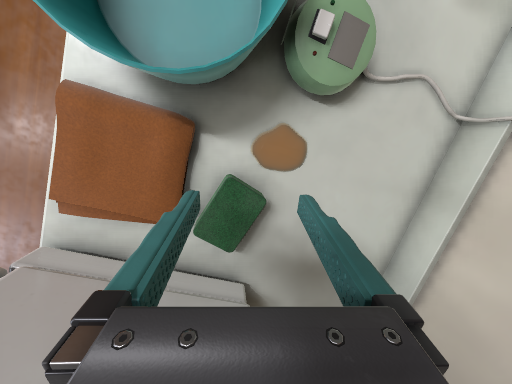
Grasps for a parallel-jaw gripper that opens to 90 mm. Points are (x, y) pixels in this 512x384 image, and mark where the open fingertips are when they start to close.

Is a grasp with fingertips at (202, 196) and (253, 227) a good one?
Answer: Yes

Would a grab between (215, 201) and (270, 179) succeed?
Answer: No

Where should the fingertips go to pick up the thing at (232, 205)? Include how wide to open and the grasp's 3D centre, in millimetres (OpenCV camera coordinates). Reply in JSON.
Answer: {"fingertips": [[203, 195], [254, 224]], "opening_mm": 87, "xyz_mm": [-38, 28, 296]}

